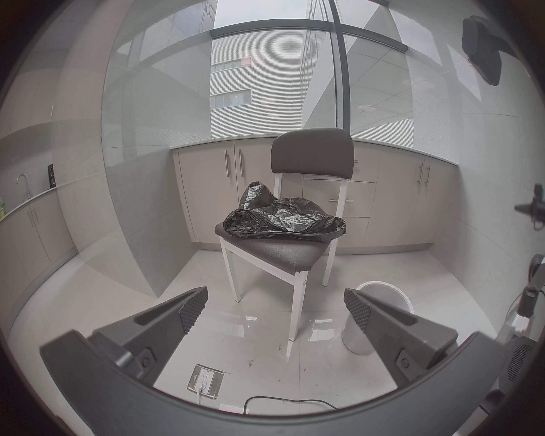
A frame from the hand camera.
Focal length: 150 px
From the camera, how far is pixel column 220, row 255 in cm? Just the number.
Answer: 107
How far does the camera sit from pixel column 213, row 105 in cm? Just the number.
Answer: 111
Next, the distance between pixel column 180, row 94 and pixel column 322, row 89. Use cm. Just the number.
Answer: 112
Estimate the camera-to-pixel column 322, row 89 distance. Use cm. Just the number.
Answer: 97
